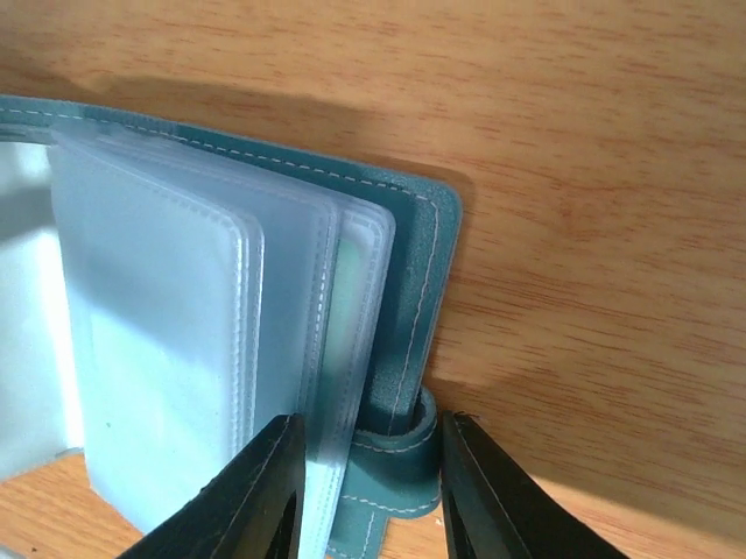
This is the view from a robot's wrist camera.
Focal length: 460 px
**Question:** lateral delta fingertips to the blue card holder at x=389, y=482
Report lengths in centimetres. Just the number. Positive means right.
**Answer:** 0.3

